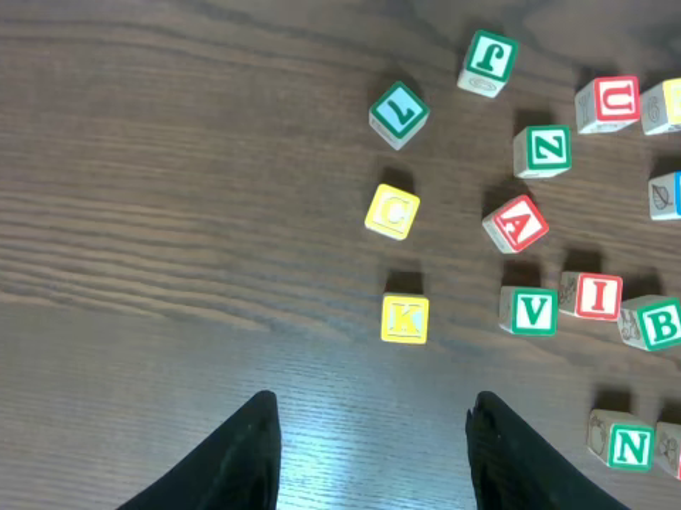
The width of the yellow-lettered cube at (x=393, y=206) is 1 in.
